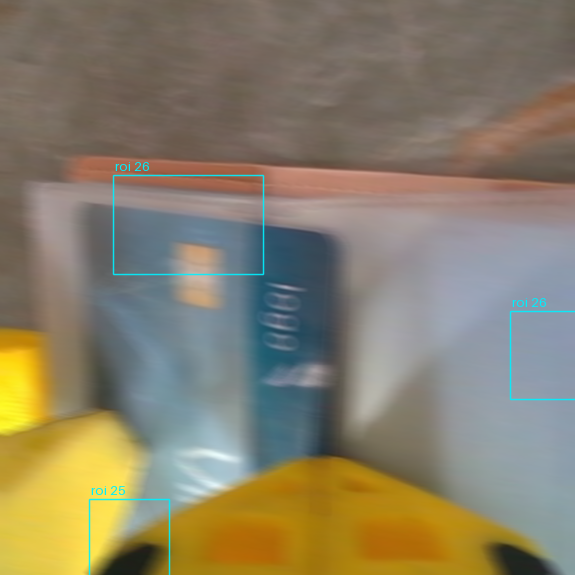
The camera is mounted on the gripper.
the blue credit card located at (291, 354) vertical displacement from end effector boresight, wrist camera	up: 0.9 inches
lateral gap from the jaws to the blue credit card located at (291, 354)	left: 0.2 inches
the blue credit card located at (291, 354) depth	3.5 inches
